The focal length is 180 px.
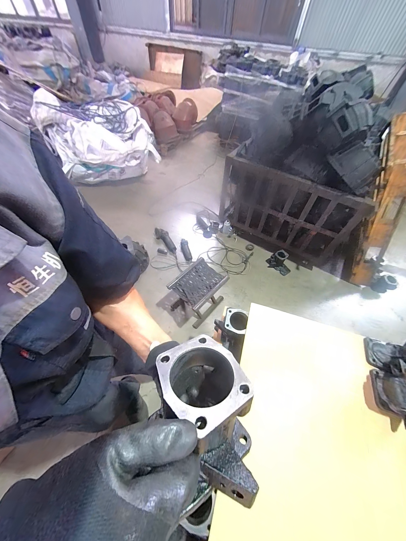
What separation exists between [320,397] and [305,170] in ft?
4.095

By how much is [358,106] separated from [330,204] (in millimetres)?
482

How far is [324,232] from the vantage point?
52.75 inches

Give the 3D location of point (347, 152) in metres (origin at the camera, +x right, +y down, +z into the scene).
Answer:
(0.807, -0.656, 1.026)

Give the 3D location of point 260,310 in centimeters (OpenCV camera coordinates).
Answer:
(22.0, 15.3, 70.8)

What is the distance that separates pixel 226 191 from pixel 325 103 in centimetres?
85.5

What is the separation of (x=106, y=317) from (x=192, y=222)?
1606 mm

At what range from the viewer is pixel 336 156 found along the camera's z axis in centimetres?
106.0

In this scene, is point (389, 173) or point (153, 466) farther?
point (389, 173)

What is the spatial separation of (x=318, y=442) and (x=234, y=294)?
95.6cm

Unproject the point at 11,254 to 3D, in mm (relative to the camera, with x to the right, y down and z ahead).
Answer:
(-148, -12, 142)

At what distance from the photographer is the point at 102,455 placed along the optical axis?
0.133m

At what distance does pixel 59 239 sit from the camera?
7.90 inches

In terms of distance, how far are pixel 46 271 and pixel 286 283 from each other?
5.200 feet

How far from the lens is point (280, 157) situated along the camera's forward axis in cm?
131.2

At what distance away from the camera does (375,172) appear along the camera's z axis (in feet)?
3.319

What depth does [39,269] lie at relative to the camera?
0.603ft

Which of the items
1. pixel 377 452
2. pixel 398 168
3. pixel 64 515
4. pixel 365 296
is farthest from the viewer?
pixel 365 296

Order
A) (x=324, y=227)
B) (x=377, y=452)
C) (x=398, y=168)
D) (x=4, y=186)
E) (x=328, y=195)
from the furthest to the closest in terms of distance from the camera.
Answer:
(x=324, y=227) > (x=328, y=195) > (x=398, y=168) > (x=377, y=452) > (x=4, y=186)

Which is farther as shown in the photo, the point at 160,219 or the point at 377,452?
the point at 160,219

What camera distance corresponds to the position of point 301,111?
1.229 metres

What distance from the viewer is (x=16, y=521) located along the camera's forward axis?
0.116 m

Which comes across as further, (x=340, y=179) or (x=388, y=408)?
(x=340, y=179)
